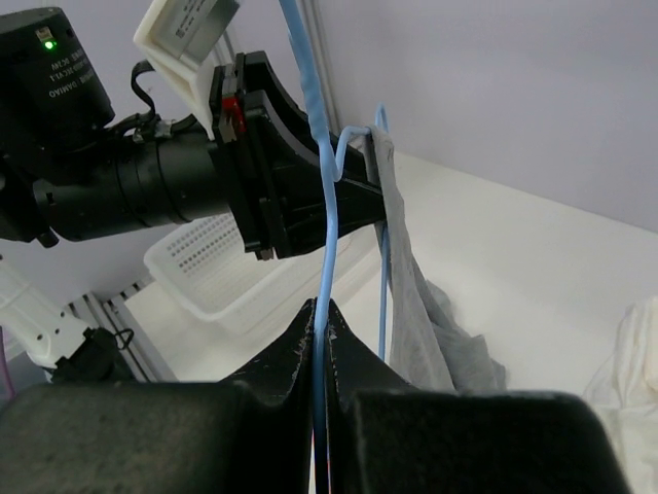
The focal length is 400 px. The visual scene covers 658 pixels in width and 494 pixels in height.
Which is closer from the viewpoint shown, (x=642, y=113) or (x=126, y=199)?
(x=126, y=199)

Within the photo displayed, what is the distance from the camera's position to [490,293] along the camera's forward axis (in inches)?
24.95

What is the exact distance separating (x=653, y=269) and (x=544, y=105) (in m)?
0.31

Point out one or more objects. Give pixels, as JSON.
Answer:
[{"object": "hanger wire", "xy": [328, 205]}]

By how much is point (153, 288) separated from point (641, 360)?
0.81 metres

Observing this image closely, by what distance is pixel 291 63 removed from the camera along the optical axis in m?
0.94

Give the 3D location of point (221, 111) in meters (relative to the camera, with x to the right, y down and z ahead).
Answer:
(-0.051, -0.065, 0.189)

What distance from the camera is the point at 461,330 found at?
0.57 meters

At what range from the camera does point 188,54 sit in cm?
17.1

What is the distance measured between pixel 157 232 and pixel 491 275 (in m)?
0.69

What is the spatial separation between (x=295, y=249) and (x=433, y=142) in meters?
0.74

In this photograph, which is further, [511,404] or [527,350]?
[527,350]

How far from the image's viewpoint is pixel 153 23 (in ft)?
0.52

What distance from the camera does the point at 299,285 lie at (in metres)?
0.72

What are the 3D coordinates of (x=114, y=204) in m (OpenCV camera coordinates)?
(-0.119, -0.026, 0.221)

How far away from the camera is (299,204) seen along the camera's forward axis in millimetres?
229

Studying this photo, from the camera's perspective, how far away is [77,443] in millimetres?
30

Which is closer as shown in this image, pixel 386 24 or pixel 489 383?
pixel 489 383
